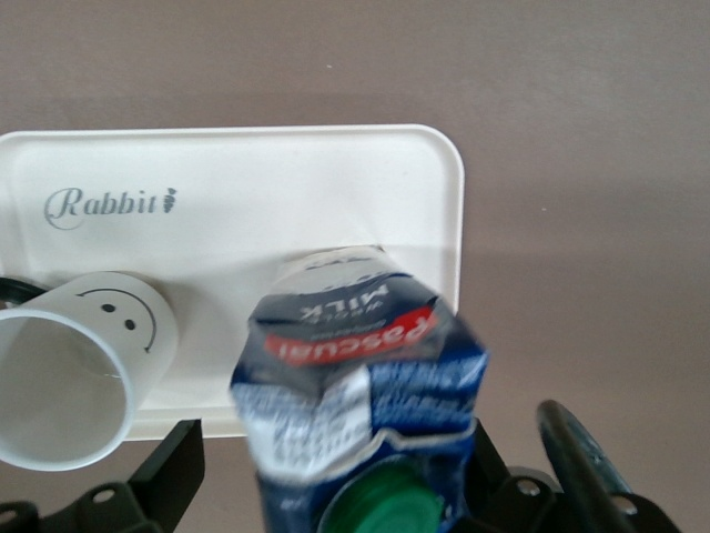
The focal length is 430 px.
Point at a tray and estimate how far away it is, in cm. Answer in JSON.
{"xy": [201, 211], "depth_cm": 28.3}
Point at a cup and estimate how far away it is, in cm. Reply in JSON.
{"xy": [87, 371], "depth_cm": 28.6}
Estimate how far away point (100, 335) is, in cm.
21.5
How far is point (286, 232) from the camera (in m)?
0.290
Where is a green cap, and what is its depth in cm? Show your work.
Pixel: (388, 500)
Opposite edges: (336, 497), (438, 497)
Size in the image = 438 − 336 = 102 px
True size ≈ 2.6 cm
Distance from the camera = focal length × true size / size in the image = 430 × 2.6 / 102 = 11.0 cm
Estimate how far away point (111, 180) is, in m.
0.275
